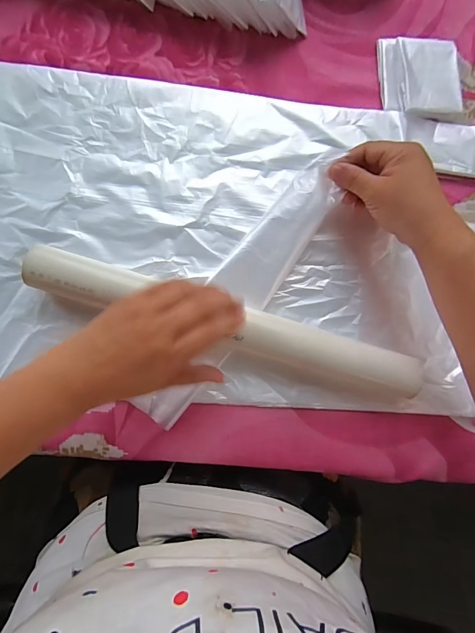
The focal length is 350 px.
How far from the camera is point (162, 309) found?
0.792ft

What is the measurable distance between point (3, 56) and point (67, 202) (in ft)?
0.517

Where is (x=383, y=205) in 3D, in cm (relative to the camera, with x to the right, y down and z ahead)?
(12.4, -9.5, 30.2)

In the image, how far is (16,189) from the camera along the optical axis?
1.072 feet

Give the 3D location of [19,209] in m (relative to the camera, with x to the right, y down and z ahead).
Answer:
(-0.204, -0.100, 0.325)

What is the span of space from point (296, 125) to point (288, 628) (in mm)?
402

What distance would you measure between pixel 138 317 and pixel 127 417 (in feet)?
0.437

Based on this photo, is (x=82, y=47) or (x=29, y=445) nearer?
(x=29, y=445)

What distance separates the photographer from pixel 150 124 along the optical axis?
1.134ft

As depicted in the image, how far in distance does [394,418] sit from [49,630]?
315 millimetres

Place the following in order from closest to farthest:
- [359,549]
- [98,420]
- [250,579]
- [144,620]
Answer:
[144,620] < [250,579] < [98,420] < [359,549]

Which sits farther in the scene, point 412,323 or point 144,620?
point 412,323

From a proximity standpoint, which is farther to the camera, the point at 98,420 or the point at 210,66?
the point at 210,66

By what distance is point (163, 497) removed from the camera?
12.97 inches

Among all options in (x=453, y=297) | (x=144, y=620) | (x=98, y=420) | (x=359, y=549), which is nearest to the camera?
(x=144, y=620)

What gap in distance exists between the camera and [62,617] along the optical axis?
0.192 m

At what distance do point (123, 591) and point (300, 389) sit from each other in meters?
0.206

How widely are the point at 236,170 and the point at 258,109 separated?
2.59 inches

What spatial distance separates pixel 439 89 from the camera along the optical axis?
0.368 metres

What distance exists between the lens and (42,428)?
23.4 centimetres

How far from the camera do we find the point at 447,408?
344 millimetres

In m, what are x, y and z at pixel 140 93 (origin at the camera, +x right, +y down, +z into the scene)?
(-0.096, -0.218, 0.345)

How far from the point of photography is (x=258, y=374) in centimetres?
33.4
